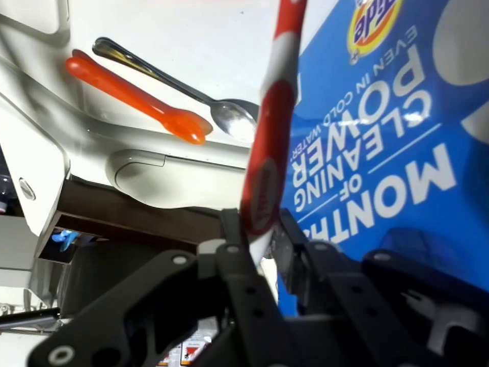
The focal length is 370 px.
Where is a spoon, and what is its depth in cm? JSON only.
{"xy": [269, 147], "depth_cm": 14.1}
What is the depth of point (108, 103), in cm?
38.3
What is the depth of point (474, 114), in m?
0.14
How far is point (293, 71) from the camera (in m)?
0.14
